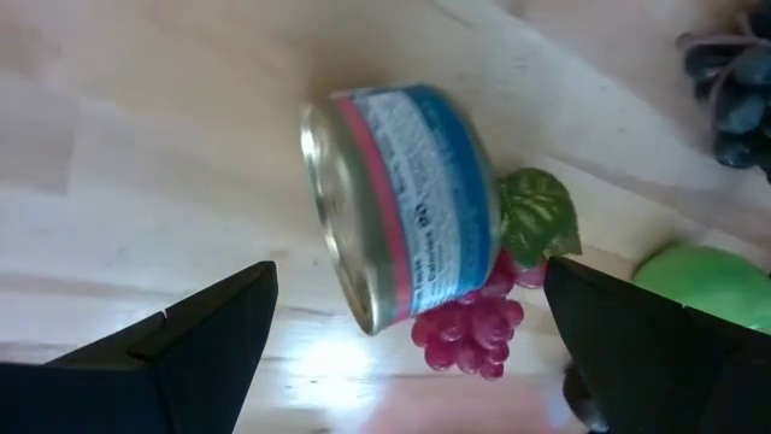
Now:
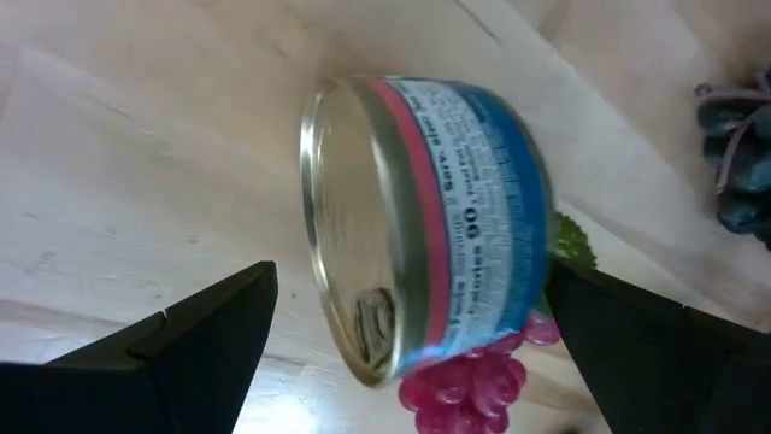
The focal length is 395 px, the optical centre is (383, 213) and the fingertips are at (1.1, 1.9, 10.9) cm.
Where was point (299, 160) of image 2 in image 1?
[303, 158]
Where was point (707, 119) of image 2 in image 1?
[693, 66]
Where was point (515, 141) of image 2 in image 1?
[459, 142]
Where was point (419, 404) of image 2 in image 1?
[428, 341]
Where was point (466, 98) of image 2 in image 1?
[421, 106]
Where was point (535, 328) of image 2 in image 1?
[523, 275]
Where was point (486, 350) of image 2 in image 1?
[477, 295]
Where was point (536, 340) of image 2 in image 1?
[529, 285]
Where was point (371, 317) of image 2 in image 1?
[363, 288]
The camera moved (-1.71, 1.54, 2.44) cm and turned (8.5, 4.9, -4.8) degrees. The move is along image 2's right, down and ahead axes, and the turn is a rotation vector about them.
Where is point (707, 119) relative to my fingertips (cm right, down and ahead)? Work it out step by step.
Same point in image 1: (693, 66)
Lens distortion: small
Without the rotation = (693, 66) rotated by (-8.5, -4.9, 4.8) degrees = (640, 158)
Shift in x = 640 - 707 = -67 px
Pixels from centre = 640 - 383 = 257 px
Depth = (focal length · move right - pixels from centre · move ahead) / shift = (395 · (-1.71) - 257 · 2.44) / (-67) = (-675.45 - 627.08) / (-67) = -1302.53 / (-67) = 19.4 cm
Right of the camera ≈ 16.2 cm
Down from the camera ≈ -4.7 cm
From the fingertips = (right, down, depth) - fingertips = (16.2, -4.7, 19.4) - (1.1, 1.9, 10.9) = (15.1, -6.6, 8.5) cm
If I closed now, would that point be between the fingertips? no
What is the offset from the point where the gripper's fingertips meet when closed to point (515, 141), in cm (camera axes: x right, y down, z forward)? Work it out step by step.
Same point in image 1: (459, 142)
Lens distortion: small
Without the rotation = (459, 142) rotated by (-8.5, -4.9, 4.8) degrees = (427, 207)
Shift in x = 427 - 515 = -88 px
Pixels from centre = 427 - 383 = 44 px
Depth = (focal length · move right - pixels from centre · move ahead) / shift = (395 · (-1.71) - 44 · 2.44) / (-88) = (-675.45 - 107.36) / (-88) = -782.81 / (-88) = 8.9 cm
Right of the camera = (x - centre x) · depth / focal length = (515 - 383) · 8.9 / 395 = 3.0 cm
Down from the camera = (y - centre y) · depth / focal length = (141 - 213) · 8.9 / 395 = -1.6 cm
From the fingertips = (right, down, depth) - fingertips = (3.0, -1.6, 8.9) - (1.1, 1.9, 10.9) = (1.9, -3.5, -2.0) cm
If I closed now, would that point be between the fingertips? no
